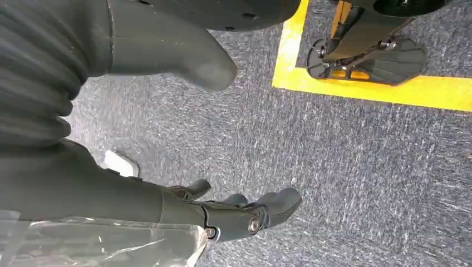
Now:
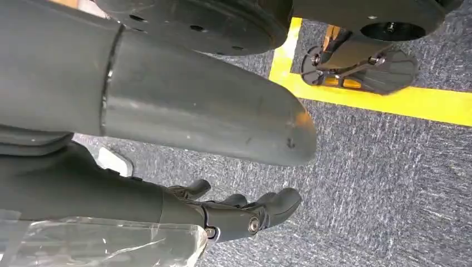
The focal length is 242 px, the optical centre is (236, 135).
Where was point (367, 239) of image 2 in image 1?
[381, 234]
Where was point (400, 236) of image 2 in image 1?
[415, 230]
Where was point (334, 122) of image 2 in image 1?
[342, 115]
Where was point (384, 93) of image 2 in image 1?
[394, 83]
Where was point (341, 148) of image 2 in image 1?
[350, 142]
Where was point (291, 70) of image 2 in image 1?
[297, 65]
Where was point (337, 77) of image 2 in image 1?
[344, 68]
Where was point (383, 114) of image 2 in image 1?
[393, 105]
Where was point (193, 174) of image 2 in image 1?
[200, 174]
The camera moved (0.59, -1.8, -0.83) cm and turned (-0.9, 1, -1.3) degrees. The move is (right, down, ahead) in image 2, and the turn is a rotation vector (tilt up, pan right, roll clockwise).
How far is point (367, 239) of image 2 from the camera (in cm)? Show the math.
Same point in image 1: (381, 234)
Lens distortion: small
Corrected for the turn = (381, 234) rotated by (0.9, -1, 1.3) degrees = (372, 232)
Disparity in y = 232 - 239 = -7 px, too small to triangulate
Depth: about 52.8 cm
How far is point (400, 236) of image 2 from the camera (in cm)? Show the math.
Same point in image 1: (415, 230)
Lens distortion: small
Corrected for the turn = (415, 230) rotated by (0.9, -1, 1.3) degrees = (405, 228)
Disparity in y = 228 - 236 = -8 px, too small to triangulate
Depth: about 49.3 cm
